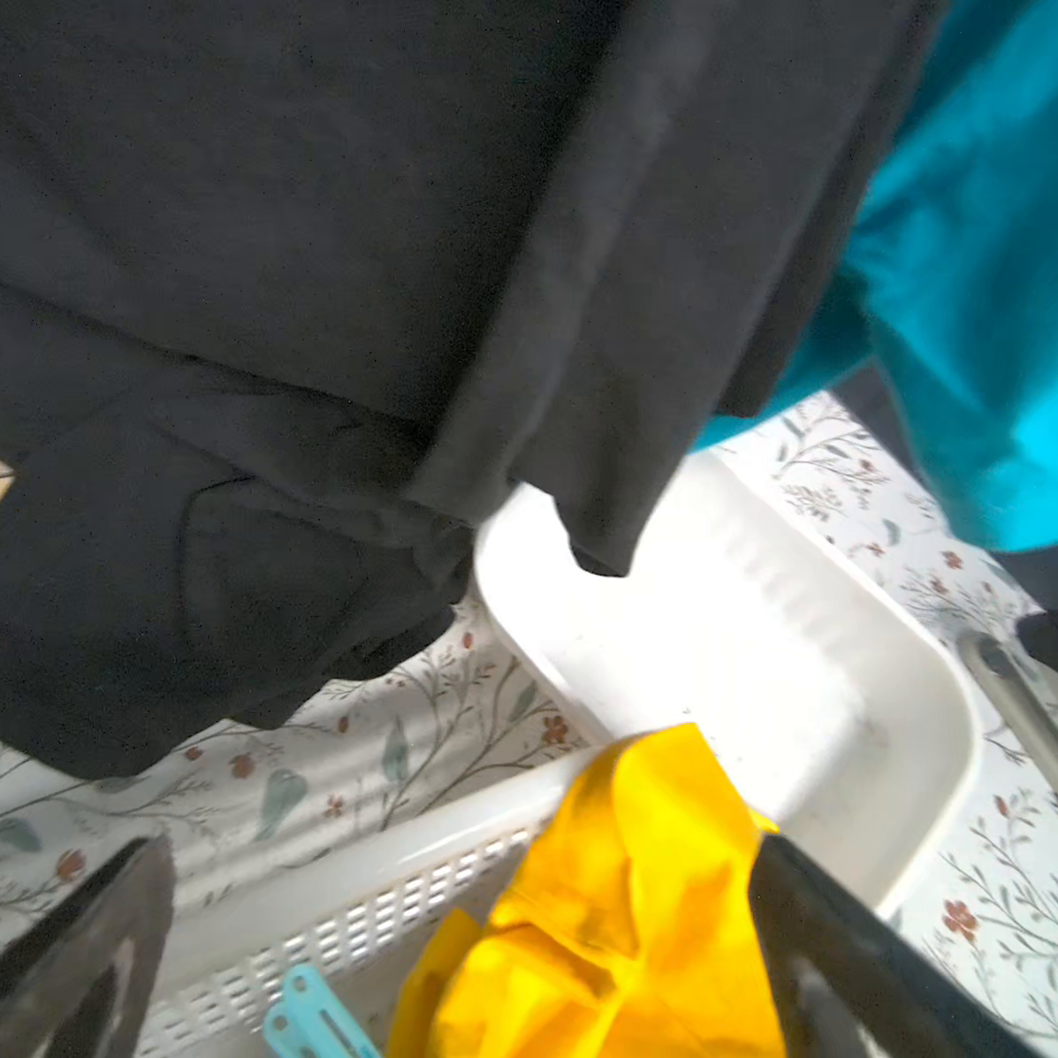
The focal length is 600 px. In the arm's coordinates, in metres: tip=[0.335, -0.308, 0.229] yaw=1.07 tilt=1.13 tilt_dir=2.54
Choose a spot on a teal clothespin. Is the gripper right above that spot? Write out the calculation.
Teal clothespin: pixel (309, 1025)
Spot straight below the gripper: (359, 950)
Gap right in the picture ≈ -0.016 m
Gap up in the picture ≈ -0.021 m
Picture right, in the arm's axes = (cos(yaw), sin(yaw)) = (cos(1.07), sin(1.07)) = (0.480, 0.877)
Picture up, in the arm's axes = (-sin(yaw), cos(yaw)) = (-0.877, 0.480)
Move = gap right * picture right + gap up * picture up = -0.016 * (0.480, 0.877) + (-0.021) * (-0.877, 0.480) = (0.011, -0.024) m
New position = tip + move = (0.335, -0.308) + (0.011, -0.024) = (0.346, -0.332) m
Distance to move = sqrt(0.011^2 + (-0.024)^2) = 0.026 m
Lined up (within 0.02 m)? 0.026 >= 0.02, so no
